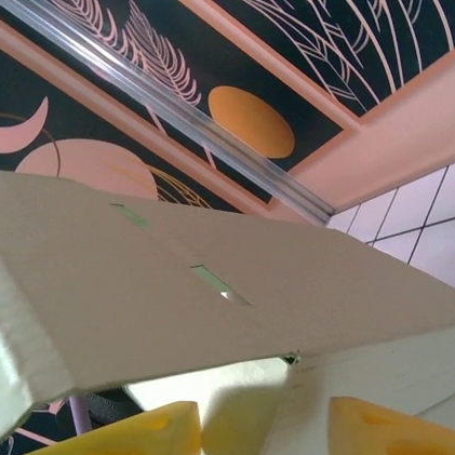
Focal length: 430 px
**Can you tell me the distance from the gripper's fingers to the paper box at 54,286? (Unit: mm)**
The paper box at 54,286 is 52 millimeters away.

